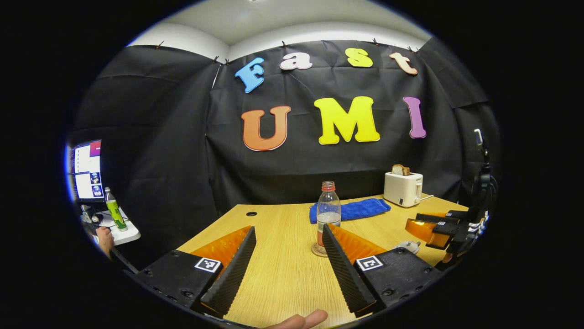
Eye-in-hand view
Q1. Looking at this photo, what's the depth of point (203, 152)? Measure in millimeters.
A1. Point (203, 152) sits about 722 mm away.

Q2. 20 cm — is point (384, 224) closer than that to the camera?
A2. no

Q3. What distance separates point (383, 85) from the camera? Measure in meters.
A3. Somewhere near 0.604 m.

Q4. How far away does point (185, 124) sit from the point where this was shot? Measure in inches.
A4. Maybe 24.2 in.

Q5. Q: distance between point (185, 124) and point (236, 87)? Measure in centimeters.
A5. Close to 43.8 cm.

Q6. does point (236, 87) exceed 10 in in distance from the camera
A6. yes

